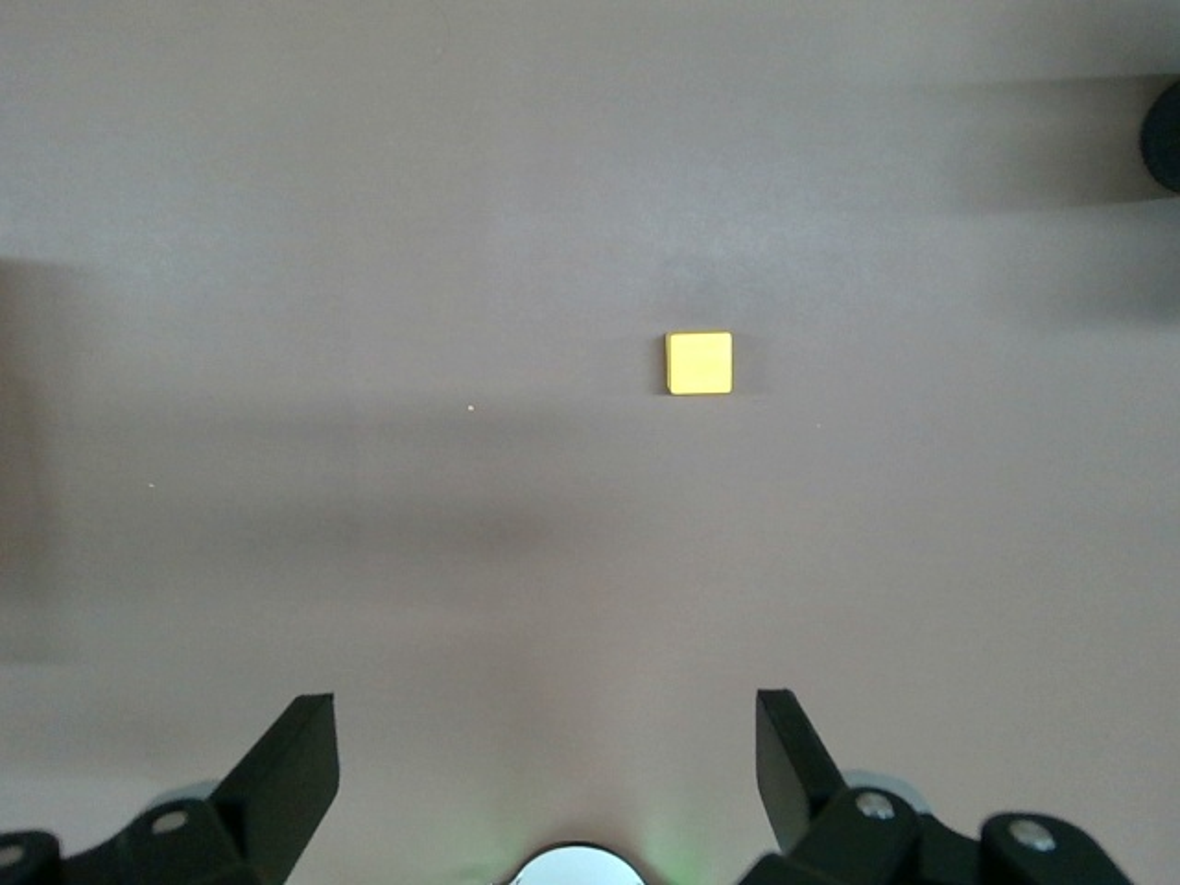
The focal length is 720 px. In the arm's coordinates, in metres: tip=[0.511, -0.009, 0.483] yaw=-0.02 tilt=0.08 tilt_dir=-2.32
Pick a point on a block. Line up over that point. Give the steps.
Block: pixel (701, 364)
Where the gripper would land: (606, 416)
Gap right in the image ≈ 0.080 m
Gap up in the image ≈ 0.050 m
Image right, in the arm's axes = (cos(yaw), sin(yaw)) = (cos(-0.02), sin(-0.02)) = (1.000, -0.020)
Image up, in the arm's axes = (-sin(yaw), cos(yaw)) = (0.020, 1.000)
Move = gap right × image right + gap up × image up = 0.080 × (1.000, -0.020) + 0.050 × (0.020, 1.000) = (0.081, 0.048) m
New position = tip + move = (0.511, -0.009) + (0.081, 0.048) = (0.592, 0.039) m
Distance to move = √(0.081² + 0.048²) = 0.094 m
Lined up to begin with (within 0.02 m)? 0.094 ≥ 0.02, so no
